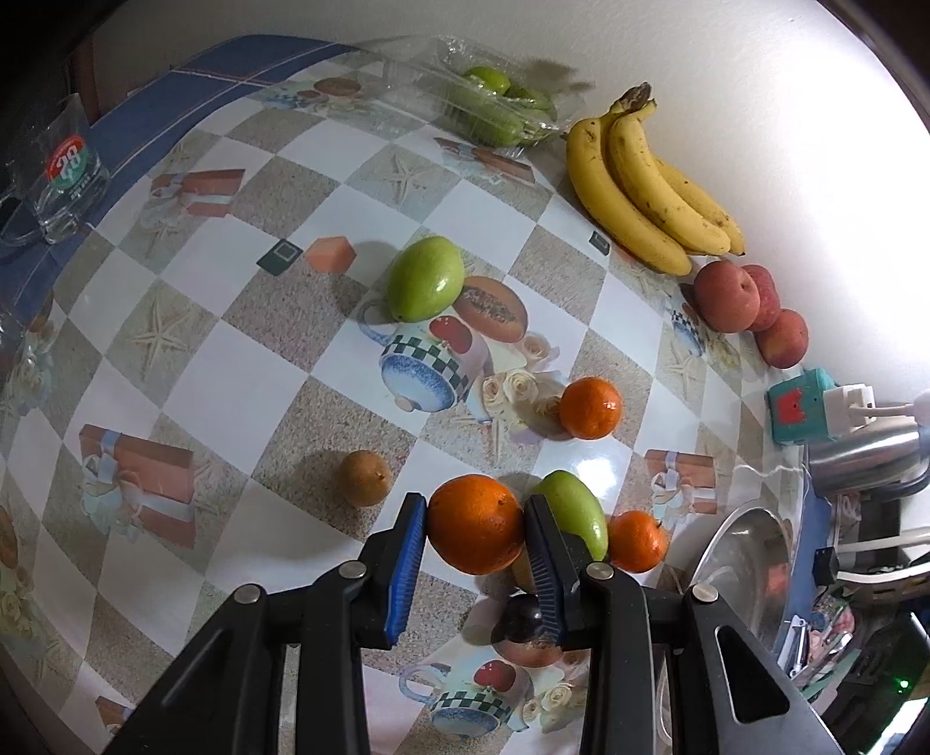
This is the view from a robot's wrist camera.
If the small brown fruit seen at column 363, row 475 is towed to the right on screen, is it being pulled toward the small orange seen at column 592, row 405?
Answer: yes
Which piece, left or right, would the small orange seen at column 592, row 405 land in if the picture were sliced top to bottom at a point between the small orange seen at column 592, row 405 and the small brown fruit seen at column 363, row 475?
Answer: right
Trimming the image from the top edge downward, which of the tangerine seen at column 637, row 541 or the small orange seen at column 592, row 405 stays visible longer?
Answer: the tangerine
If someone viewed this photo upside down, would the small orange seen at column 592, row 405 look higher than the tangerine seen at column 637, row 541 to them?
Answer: no
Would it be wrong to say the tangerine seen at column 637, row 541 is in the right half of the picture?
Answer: no
